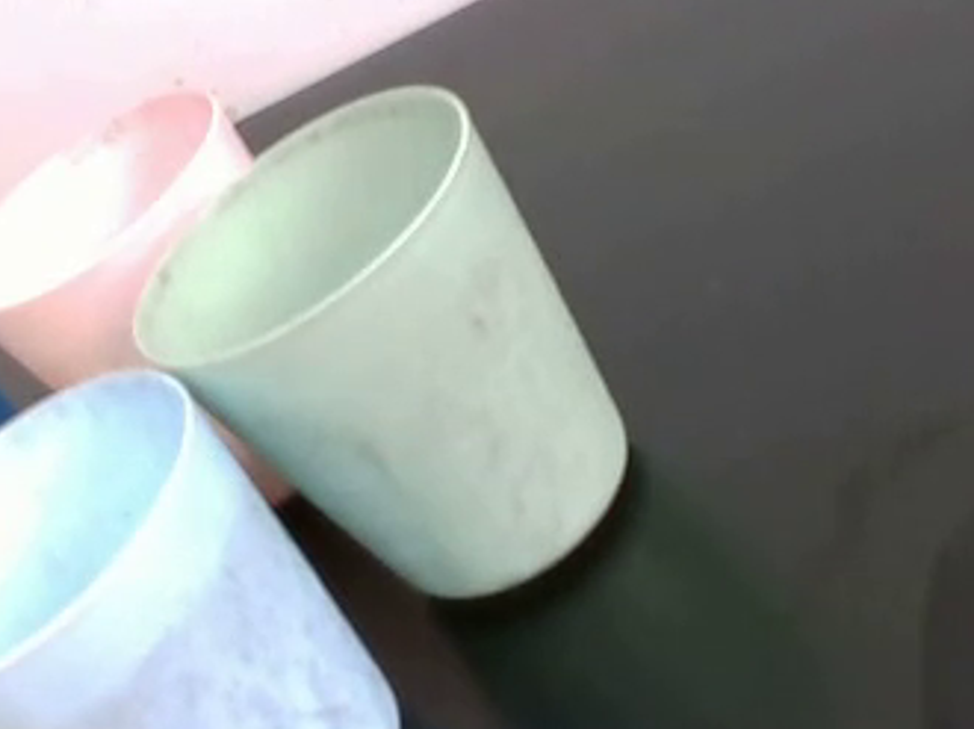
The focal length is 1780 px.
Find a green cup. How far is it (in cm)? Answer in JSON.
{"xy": [411, 332], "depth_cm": 29.2}
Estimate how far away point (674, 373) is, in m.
0.352
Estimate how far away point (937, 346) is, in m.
0.317
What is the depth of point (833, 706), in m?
0.275
